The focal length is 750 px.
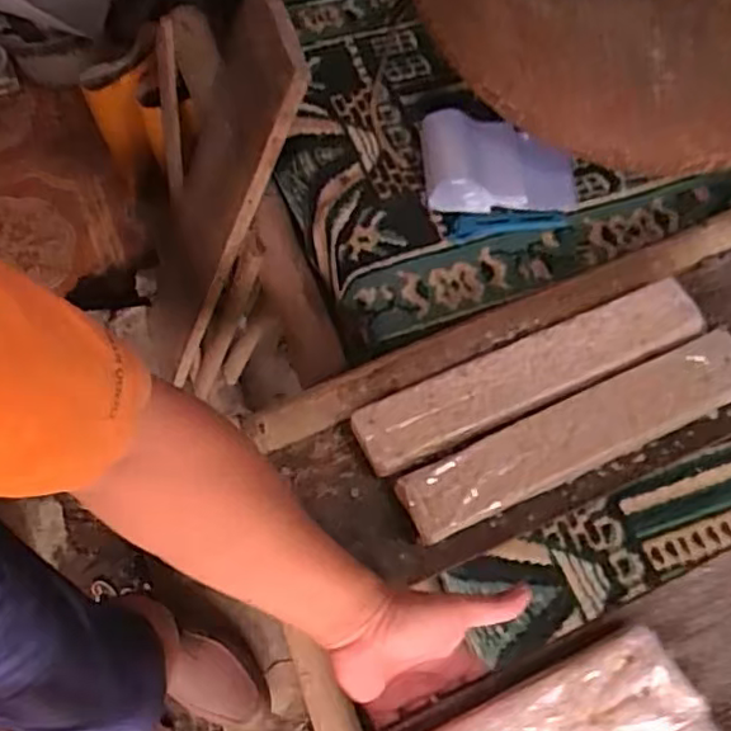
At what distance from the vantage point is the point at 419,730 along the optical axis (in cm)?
52.8

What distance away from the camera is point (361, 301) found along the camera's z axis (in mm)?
857

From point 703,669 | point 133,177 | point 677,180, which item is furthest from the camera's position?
point 133,177

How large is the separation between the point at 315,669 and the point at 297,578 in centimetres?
65.4

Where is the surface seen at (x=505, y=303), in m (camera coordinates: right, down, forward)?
(0.152, -0.067, 0.848)

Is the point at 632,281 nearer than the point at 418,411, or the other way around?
the point at 418,411

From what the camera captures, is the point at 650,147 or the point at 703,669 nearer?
the point at 703,669

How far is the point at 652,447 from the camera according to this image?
2.525 feet

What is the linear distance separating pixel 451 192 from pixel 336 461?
1.115 feet

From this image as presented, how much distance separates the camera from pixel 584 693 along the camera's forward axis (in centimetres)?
51.7

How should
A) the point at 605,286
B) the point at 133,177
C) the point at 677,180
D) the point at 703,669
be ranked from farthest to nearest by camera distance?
1. the point at 133,177
2. the point at 677,180
3. the point at 605,286
4. the point at 703,669

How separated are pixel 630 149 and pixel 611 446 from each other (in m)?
0.36

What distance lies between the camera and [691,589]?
58.3 centimetres

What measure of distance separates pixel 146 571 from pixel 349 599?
868 millimetres

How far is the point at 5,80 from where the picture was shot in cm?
166.8

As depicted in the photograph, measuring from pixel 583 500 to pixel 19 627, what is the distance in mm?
531

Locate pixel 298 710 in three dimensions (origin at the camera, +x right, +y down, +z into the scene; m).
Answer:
(-0.101, 0.513, 1.097)

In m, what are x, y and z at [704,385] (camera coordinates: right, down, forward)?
(0.329, 0.020, 0.772)

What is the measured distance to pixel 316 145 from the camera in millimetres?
935

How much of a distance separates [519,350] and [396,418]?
0.15m

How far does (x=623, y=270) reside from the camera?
2.841ft

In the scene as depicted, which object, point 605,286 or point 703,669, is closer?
point 703,669

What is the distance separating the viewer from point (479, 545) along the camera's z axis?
733 millimetres
